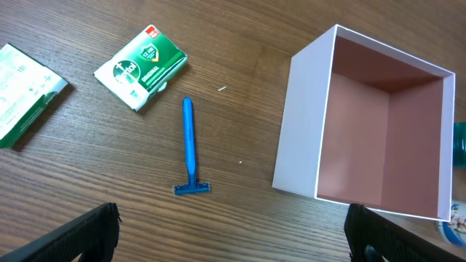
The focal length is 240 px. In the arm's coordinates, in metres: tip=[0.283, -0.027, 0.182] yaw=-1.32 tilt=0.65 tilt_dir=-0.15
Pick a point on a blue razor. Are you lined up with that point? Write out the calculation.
Blue razor: at (193, 188)
Spot straight below the gripper: (185, 180)
Offset right in the image ≈ 0.008 m
Offset up in the image ≈ -0.008 m
Image right, in the arm's axes = (cos(yaw), sin(yaw)) = (cos(-1.32), sin(-1.32)) = (0.248, -0.969)
Image up, in the arm's axes = (-sin(yaw), cos(yaw)) = (0.969, 0.248)
Move = offset right × image right + offset up × image up = 0.008 × (0.248, -0.969) + (-0.008) × (0.969, 0.248) = (-0.006, -0.010) m
New position = tip + move = (0.283, -0.027) + (-0.006, -0.010) = (0.277, -0.037) m
Distance to move = √((-0.006)² + (-0.010)²) = 0.012 m
Lined up (within 0.02 m)? 0.012 < 0.02, so yes
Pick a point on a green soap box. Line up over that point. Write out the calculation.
Green soap box: at (135, 75)
Spot straight below the gripper: (185, 180)
Offset right in the image ≈ -0.060 m
Offset up in the image ≈ 0.113 m
Image right, in the arm's axes = (cos(yaw), sin(yaw)) = (cos(-1.32), sin(-1.32)) = (0.248, -0.969)
Image up, in the arm's axes = (-sin(yaw), cos(yaw)) = (0.969, 0.248)
Move = offset right × image right + offset up × image up = -0.060 × (0.248, -0.969) + 0.113 × (0.969, 0.248) = (0.095, 0.086) m
New position = tip + move = (0.283, -0.027) + (0.095, 0.086) = (0.378, 0.059) m
Distance to move = √(0.095² + 0.086²) = 0.128 m
Lined up before the move (within 0.02 m)? 0.128 ≥ 0.02, so no
